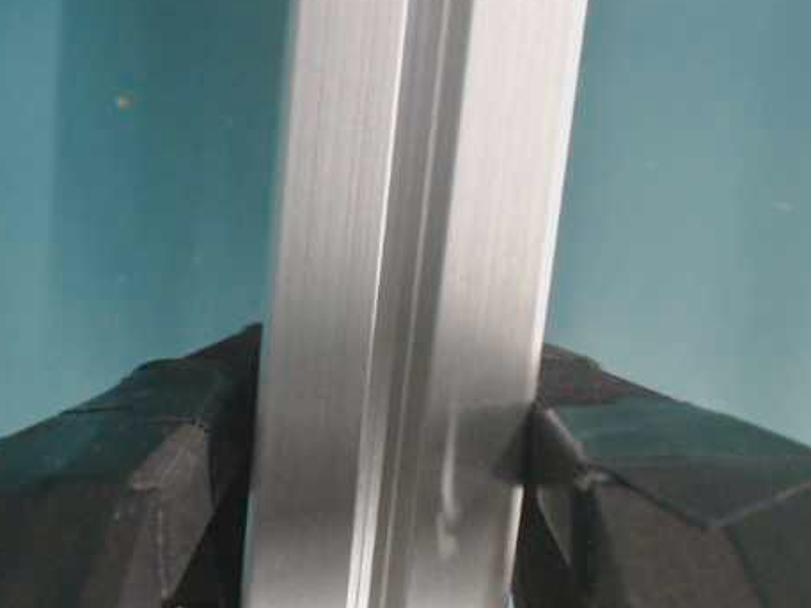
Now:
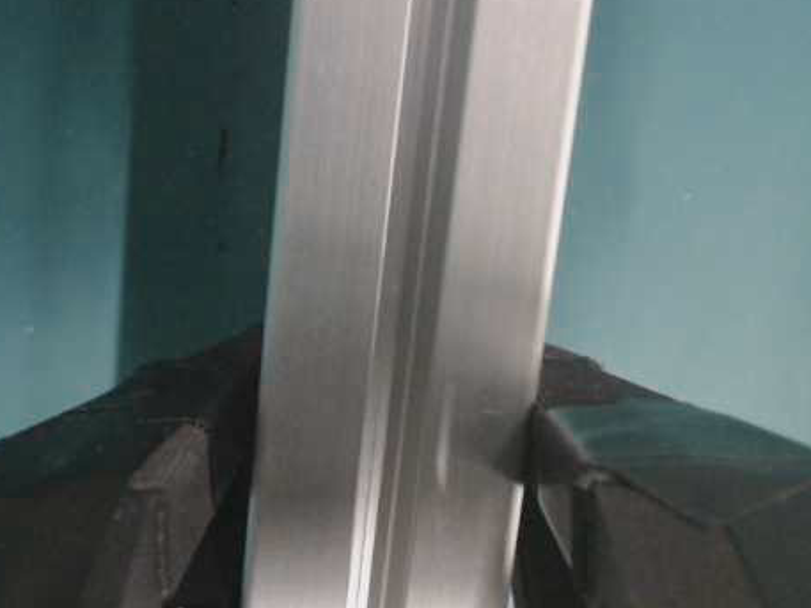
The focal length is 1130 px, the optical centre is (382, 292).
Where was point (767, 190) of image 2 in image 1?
[709, 163]
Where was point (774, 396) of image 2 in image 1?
[718, 308]
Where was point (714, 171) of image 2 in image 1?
[672, 150]
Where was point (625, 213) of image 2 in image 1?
[611, 179]
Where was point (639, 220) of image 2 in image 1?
[621, 184]
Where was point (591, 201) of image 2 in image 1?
[588, 171]
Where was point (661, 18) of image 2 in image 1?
[633, 46]
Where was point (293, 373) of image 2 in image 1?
moved
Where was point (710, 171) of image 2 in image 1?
[669, 150]
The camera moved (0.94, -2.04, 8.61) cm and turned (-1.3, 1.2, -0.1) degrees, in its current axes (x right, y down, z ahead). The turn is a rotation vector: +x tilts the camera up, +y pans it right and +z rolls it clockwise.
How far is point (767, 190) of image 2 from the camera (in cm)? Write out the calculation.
In image 1: (709, 163)
Lens distortion: small
Without the rotation = (709, 163) rotated by (1.3, -1.2, 0.1) degrees = (685, 138)
Parallax in x = 685 - 767 = -82 px
Pixels from centre = 685 - 382 = 303 px
Depth = (focal length * move right - pixels from centre * move ahead) / parallax = (1130 * 0.94 - 303 * 8.61) / (-82) = (1062.2 - 2608.83) / (-82) = -1546.63 / (-82) = 18.9 cm
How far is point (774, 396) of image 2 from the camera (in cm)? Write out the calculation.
In image 1: (718, 308)
Lens distortion: small
Without the rotation = (718, 308) rotated by (1.3, -1.2, 0.1) degrees = (692, 283)
Parallax in y = 283 - 396 = -113 px
Pixels from centre = 283 - 292 = -9 px
Depth = (focal length * move down - pixels from centre * move ahead) / parallax = (1130 * (-2.04) - (-9) * 8.61) / (-113) = (-2305.2 - (-77.49)) / (-113) = -2227.71 / (-113) = 19.7 cm
